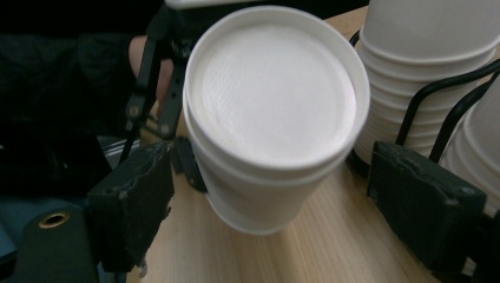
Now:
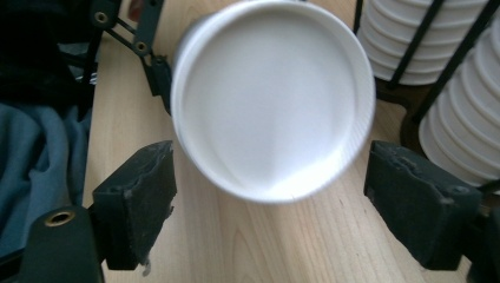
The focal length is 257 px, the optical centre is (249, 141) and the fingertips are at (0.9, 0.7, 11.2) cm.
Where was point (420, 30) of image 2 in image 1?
[408, 113]
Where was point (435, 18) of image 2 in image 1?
[421, 104]
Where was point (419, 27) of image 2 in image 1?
[406, 111]
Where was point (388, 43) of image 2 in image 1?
[385, 124]
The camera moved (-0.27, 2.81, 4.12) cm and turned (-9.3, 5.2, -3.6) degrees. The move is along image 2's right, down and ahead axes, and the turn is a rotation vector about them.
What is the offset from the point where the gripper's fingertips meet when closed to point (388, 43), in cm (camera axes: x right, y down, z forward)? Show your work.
Same point in image 1: (385, 124)
Lens distortion: small
Without the rotation = (385, 124) rotated by (9.3, -5.2, 3.6) degrees = (361, 91)
Shift in y = 91 - 43 = 48 px
Pixels from centre = 91 - 141 = -50 px
Depth = (focal length * move down - pixels from centre * move ahead) / shift = (257 * 2.81 - (-50) * 4.12) / 48 = (722.17 - (-206)) / 48 = 928.17 / 48 = 19.3 cm
Right of the camera = (x - centre x) * depth / focal length = (388 - 249) * 19.3 / 257 = 10.4 cm
Down from the camera = (y - centre y) * depth / focal length = (43 - 141) * 19.3 / 257 = -7.4 cm
From the fingertips = (right, down, depth) - fingertips = (10.4, -7.4, 19.3) - (0.9, 0.7, 11.2) = (9.5, -8.1, 8.1) cm
Would closing now pinch that exact spot? no
